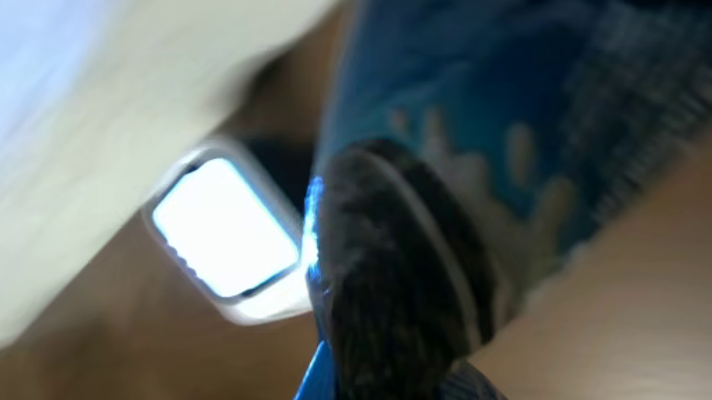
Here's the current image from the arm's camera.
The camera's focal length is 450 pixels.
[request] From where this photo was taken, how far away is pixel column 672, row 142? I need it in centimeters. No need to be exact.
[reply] 20 cm
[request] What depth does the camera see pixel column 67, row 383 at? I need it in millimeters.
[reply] 672 mm
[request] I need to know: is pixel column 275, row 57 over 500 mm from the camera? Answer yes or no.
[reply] no
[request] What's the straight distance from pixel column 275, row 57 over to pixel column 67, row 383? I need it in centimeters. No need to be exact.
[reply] 64 cm
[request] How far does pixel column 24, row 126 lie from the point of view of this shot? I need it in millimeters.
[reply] 264 mm
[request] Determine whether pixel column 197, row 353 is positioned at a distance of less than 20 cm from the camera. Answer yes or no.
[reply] no
